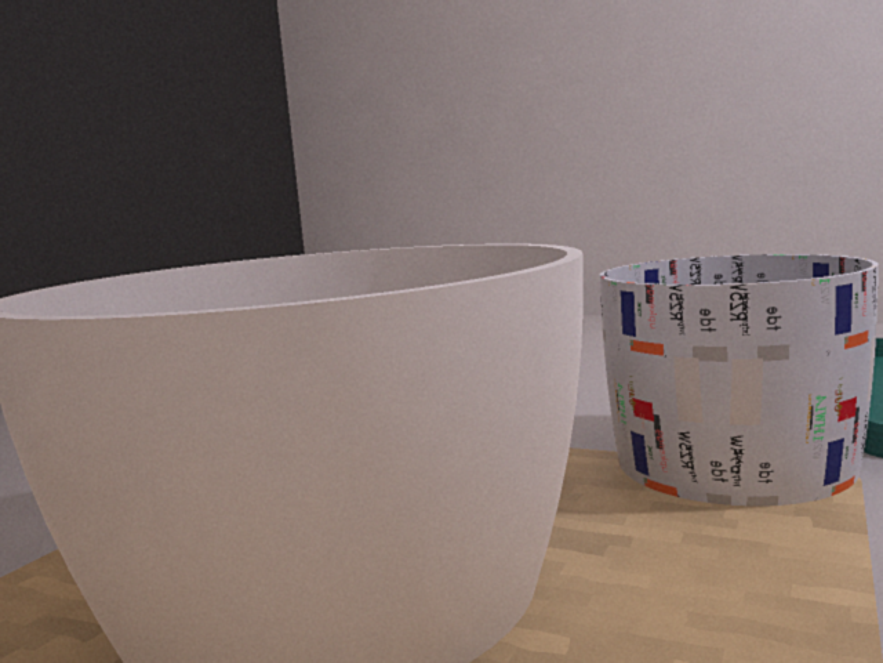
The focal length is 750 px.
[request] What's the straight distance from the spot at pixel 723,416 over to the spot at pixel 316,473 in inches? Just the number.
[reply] 7
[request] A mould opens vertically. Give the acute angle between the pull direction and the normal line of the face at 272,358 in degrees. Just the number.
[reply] 88
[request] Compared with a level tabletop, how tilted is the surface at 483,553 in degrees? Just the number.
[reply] 77
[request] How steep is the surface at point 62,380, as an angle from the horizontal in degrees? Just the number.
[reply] 88
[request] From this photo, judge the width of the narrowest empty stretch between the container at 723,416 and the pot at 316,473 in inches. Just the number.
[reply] 2
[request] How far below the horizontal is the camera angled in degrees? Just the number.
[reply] 10
